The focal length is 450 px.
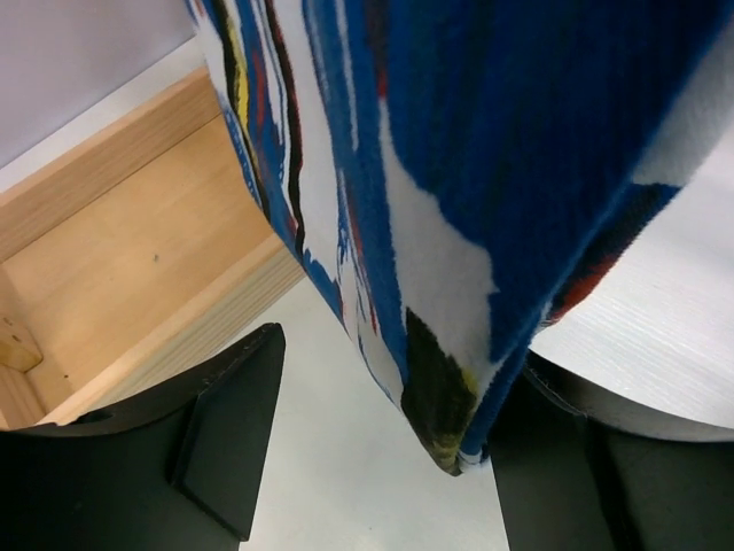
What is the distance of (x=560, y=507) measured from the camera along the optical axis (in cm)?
7.7

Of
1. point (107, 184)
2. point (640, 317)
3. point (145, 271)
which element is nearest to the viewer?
point (640, 317)

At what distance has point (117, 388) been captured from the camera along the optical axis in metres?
0.296

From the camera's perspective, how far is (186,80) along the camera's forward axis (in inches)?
17.18

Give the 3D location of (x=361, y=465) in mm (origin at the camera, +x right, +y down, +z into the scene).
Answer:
(-7, 125, 296)

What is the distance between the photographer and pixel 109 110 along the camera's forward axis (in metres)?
0.510

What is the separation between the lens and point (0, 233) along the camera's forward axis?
394 millimetres

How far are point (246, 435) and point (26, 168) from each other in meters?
0.526

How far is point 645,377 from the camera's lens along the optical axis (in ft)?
0.995

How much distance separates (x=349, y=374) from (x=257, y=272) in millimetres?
100

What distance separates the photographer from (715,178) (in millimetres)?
376

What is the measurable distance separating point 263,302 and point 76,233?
0.212 m

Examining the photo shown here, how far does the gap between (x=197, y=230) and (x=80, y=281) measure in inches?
4.30

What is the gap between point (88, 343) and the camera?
1.173 feet

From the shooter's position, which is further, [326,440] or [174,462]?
[326,440]

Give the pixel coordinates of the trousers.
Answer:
(459, 171)

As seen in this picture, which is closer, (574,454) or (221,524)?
(574,454)

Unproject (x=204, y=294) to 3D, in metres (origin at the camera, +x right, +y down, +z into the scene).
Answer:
(-0.118, 0.013, 0.315)
